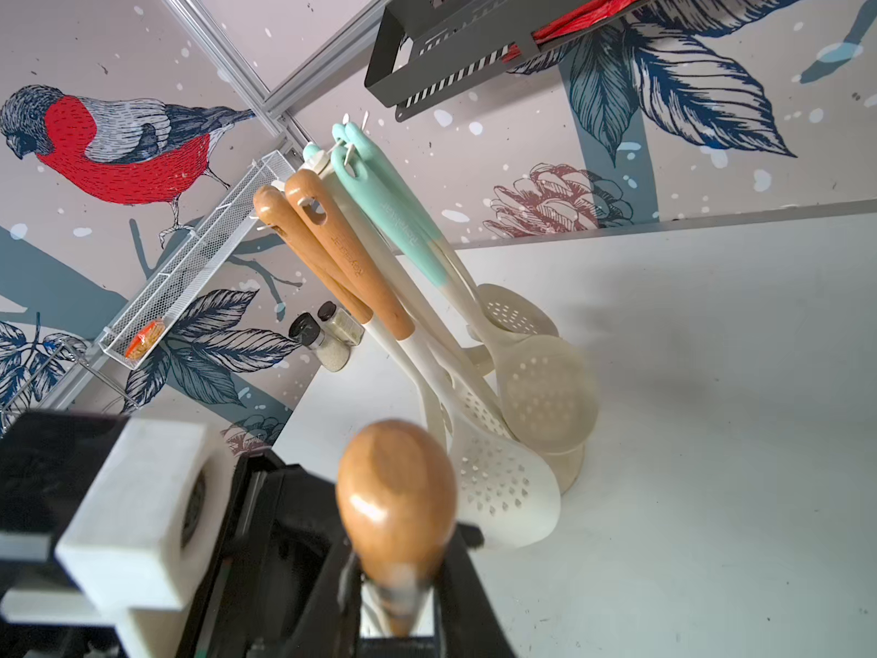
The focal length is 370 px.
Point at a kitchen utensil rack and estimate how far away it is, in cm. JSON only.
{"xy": [177, 282], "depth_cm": 64.5}
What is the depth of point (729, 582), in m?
0.311
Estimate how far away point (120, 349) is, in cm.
59.3
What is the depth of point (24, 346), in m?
0.586
